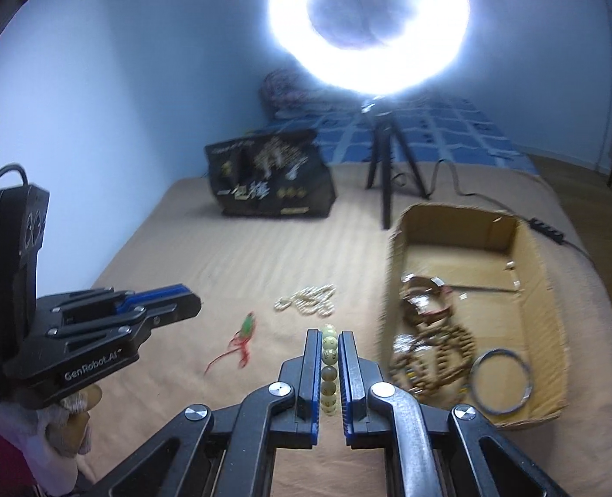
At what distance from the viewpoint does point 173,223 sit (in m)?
0.574

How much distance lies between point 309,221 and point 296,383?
0.389m

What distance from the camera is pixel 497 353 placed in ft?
0.686

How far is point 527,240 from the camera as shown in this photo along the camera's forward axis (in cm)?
24.7

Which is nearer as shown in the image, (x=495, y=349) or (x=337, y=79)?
(x=495, y=349)

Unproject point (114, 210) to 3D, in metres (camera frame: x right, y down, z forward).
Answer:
(-0.485, -0.104, 0.547)

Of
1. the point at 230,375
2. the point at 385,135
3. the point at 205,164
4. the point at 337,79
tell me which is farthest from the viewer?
the point at 205,164

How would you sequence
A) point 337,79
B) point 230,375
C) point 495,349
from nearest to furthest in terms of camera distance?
point 495,349, point 230,375, point 337,79

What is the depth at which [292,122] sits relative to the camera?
1.092m

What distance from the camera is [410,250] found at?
1.137ft

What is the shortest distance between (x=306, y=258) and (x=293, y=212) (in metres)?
0.115

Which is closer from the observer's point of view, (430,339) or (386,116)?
(430,339)

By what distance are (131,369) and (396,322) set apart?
0.367 meters

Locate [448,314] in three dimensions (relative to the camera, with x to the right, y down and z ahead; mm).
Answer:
(153, 70, 252)

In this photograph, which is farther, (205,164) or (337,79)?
(205,164)

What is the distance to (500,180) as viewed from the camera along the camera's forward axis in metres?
0.455

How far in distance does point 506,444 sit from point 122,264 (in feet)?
2.157

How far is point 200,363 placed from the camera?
0.290 meters

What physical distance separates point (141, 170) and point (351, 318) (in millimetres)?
666

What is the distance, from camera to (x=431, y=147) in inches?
25.61

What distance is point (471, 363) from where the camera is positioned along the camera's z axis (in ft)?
0.671

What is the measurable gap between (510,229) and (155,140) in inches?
33.26

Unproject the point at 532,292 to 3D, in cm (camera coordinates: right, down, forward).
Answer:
(25.5, 4.5, 22.0)
